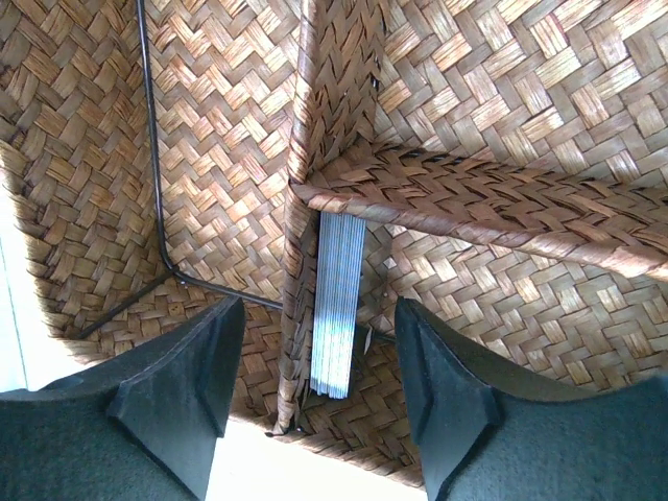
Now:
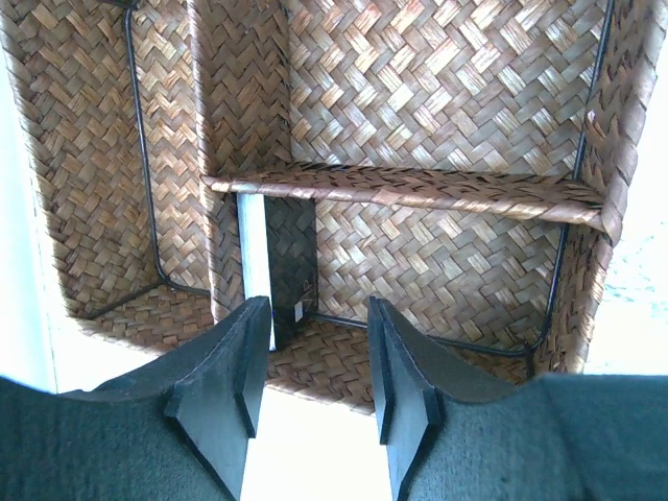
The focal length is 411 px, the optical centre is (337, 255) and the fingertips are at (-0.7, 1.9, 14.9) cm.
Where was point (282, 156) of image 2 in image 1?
[364, 132]
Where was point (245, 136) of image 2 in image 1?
[339, 109]
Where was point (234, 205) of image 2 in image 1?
[316, 216]
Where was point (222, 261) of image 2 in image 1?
[298, 297]
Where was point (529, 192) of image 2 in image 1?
out of view
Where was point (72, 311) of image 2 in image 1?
[57, 329]
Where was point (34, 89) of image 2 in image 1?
out of view
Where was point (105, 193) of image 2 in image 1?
[99, 162]
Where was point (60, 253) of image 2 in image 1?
[37, 253]
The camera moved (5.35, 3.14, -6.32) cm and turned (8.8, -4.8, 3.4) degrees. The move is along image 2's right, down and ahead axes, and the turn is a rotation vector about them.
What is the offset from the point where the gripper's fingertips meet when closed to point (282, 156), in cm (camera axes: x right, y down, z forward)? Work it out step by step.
In image 1: (364, 132)
Lens distortion: small
Corrected for the turn = (364, 132) rotated by (-8.8, 4.8, -3.4) degrees = (392, 195)
Shift in x = 392 − 282 = 110 px
Pixels from centre = 392 − 337 = 55 px
Depth = (focal length × move right − pixels from centre × move ahead) ÷ shift = (411 × 5.35 − 55 × (-6.32)) ÷ 110 = (2198.85 − (-347.6)) ÷ 110 = 2546.45 ÷ 110 = 23.1 cm
Right of the camera = (x − centre x) × depth ÷ focal length = (282 − 337) × 23.1 ÷ 411 = -3.1 cm
Down from the camera = (y − centre y) × depth ÷ focal length = (156 − 255) × 23.1 ÷ 411 = -5.6 cm
Offset = (right, down, depth) − fingertips = (-3.1, -5.6, 23.1) − (-0.7, 1.9, 14.9) = (-2.4, -7.5, 8.2) cm
Between the fingers? no
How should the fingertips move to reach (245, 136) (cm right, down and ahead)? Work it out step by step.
In image 1: (339, 109)
Lens distortion: small
Corrected for the turn = (339, 109) rotated by (-8.8, 4.8, -3.4) degrees = (366, 176)
Shift in x = 366 − 245 = 121 px
Pixels from centre = 366 − 337 = 29 px
Depth = (focal length × move right − pixels from centre × move ahead) ÷ shift = (411 × 5.35 − 29 × (-6.32)) ÷ 121 = (2198.85 − (-183.28)) ÷ 121 = 2382.13 ÷ 121 = 19.7 cm
Right of the camera = (x − centre x) × depth ÷ focal length = (245 − 337) × 19.7 ÷ 411 = -4.4 cm
Down from the camera = (y − centre y) × depth ÷ focal length = (136 − 255) × 19.7 ÷ 411 = -5.7 cm
Offset = (right, down, depth) − fingertips = (-4.4, -5.7, 19.7) − (-0.7, 1.9, 14.9) = (-3.7, -7.6, 4.8) cm
Between the fingers? no
